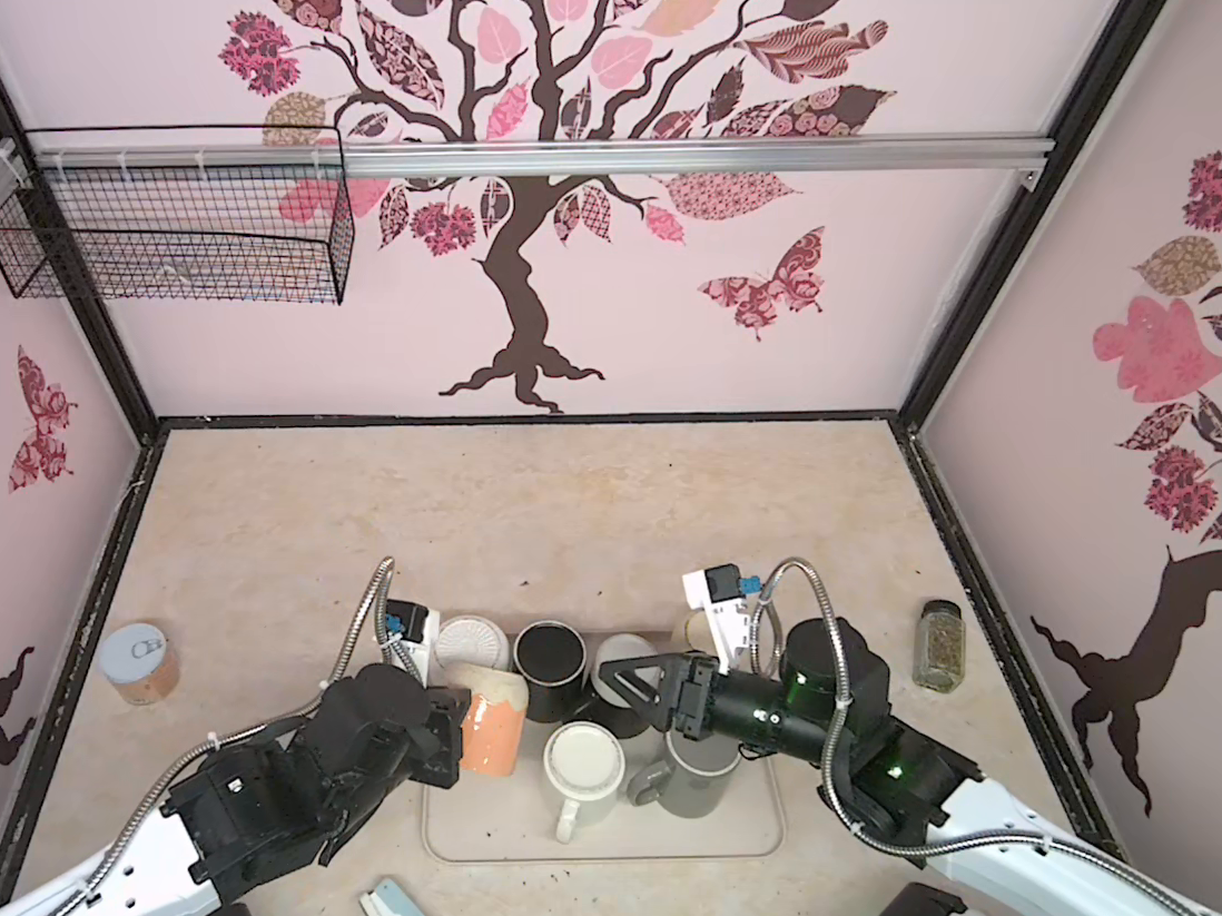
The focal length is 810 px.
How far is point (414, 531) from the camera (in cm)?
110.7
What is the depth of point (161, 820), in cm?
49.7
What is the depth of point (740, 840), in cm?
84.0
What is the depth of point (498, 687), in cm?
76.5
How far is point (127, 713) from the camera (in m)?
0.933
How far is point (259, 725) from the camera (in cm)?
56.5
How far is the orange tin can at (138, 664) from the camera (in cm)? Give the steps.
Edges: (138, 620), (138, 708)
Physical size ≈ 10.0 cm
Size in the image = 708 − 620 = 88 px
Distance = focal length × physical size ÷ size in the image = 810 × 10.0 ÷ 88 = 92.0 cm
